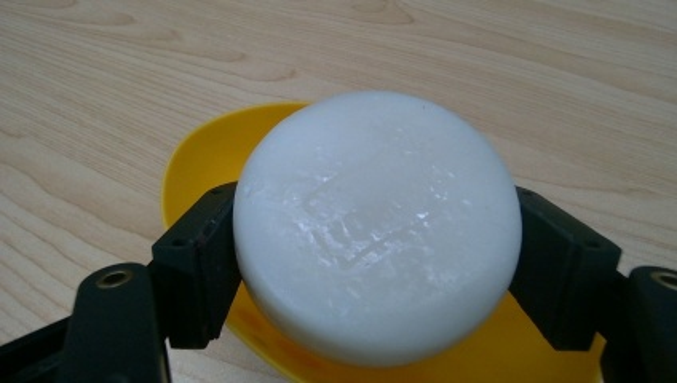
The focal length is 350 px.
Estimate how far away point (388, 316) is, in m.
0.065
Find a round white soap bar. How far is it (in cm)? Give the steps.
Pixel: (377, 222)
Edges: (235, 228), (519, 228)
Span in pixels = 519 − 235 = 284 px
Actual span ≈ 6.2 cm
Distance = focal length × actual span / span in pixels = 350 × 6.2 / 284 = 7.6 cm
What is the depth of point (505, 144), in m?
0.166
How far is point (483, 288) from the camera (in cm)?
6.8
